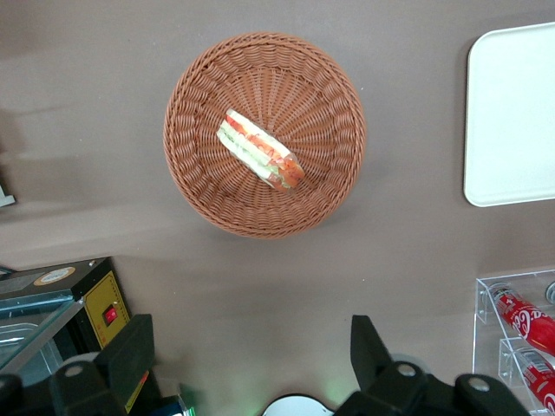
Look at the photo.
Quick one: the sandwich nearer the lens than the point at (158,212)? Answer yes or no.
yes
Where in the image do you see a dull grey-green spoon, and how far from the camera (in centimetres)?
I don't see a dull grey-green spoon.
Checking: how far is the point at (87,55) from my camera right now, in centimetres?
around 51.0 cm
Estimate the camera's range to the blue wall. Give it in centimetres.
I can't see the blue wall here.
